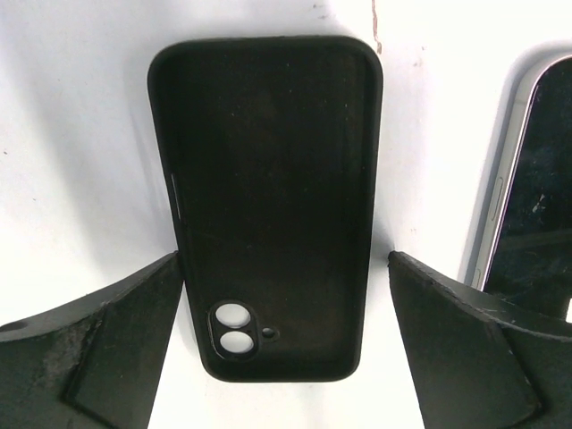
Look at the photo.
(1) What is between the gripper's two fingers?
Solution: A black phone case is between the gripper's fingers.
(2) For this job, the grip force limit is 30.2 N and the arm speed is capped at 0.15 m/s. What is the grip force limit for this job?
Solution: 30.2 N
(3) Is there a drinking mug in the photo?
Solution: No, there isn't.
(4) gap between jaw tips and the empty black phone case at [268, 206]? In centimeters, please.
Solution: 3 cm in a straight line.
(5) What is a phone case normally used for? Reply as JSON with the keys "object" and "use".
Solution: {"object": "phone case", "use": "protecting a phone from knocks and scratches"}
